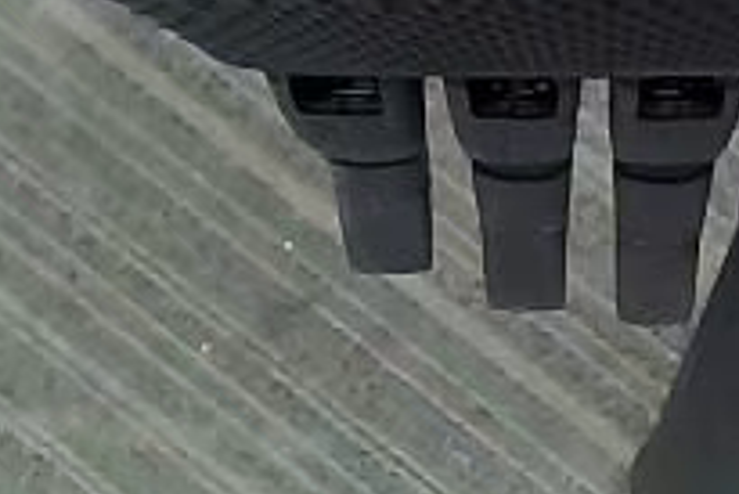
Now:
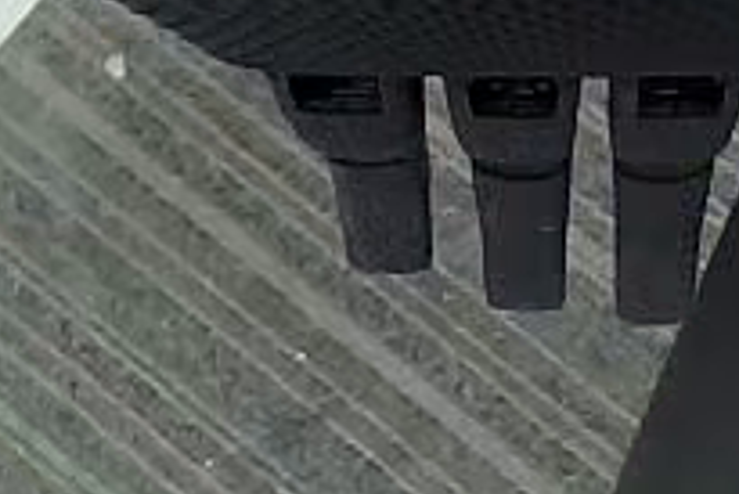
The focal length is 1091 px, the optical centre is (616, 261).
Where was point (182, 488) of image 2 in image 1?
[179, 372]
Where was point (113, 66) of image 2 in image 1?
out of view
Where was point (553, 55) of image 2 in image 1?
on the gripper
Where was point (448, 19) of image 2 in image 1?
on the gripper
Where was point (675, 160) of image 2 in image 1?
on the gripper
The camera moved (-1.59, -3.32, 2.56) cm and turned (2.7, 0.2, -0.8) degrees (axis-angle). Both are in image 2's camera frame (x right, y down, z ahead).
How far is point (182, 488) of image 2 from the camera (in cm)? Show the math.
Same point in image 1: (179, 372)
Lens distortion: small
Corrected for the turn = (179, 372) rotated by (-2.7, -0.2, 0.8) degrees = (170, 418)
Parallax in y = 418 - 488 = -70 px
Pixels from centre = 418 - 261 = 157 px
Depth = (focal length * move down - pixels from centre * move ahead) / parallax = (1091 * (-3.32) - 157 * 2.56) / (-70) = (-3622.12 - 401.92) / (-70) = -4024.04 / (-70) = 57.5 cm
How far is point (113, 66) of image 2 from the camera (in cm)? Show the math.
Same point in image 1: out of view, so can't triangulate
Depth by eye: about 58.5 cm
